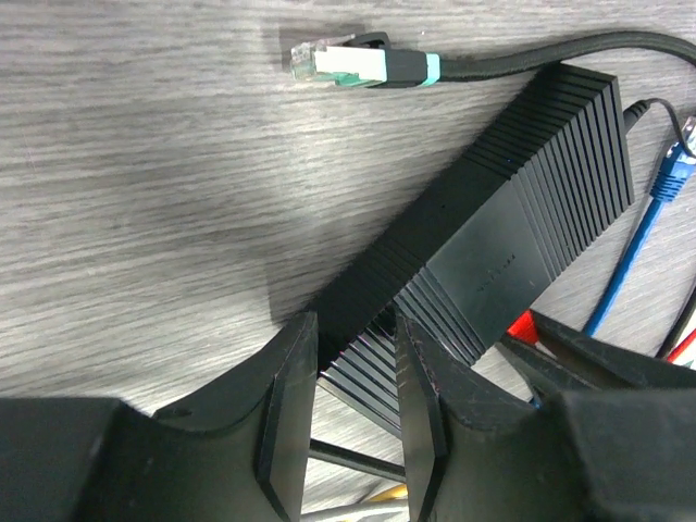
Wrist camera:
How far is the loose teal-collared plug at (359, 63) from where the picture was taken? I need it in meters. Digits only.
0.121
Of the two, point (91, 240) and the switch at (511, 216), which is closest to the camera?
point (91, 240)
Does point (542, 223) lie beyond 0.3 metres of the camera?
No.
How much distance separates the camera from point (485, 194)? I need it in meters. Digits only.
0.152
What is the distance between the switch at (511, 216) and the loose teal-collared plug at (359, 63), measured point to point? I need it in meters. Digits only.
0.074
